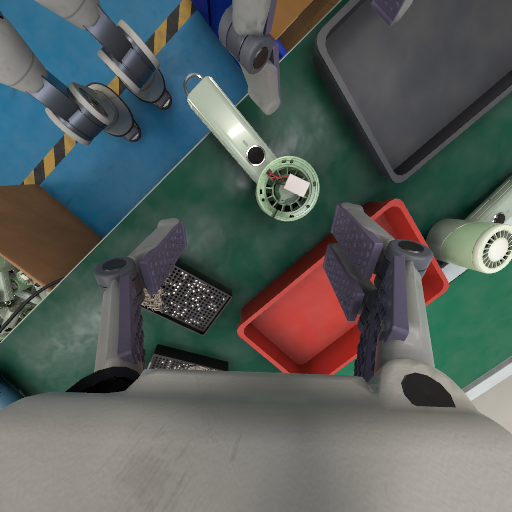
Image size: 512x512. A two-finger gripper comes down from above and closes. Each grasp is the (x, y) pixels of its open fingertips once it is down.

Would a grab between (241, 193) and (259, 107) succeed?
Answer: No

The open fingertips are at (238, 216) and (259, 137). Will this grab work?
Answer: No

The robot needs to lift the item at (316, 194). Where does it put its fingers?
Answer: [[271, 224], [293, 147]]

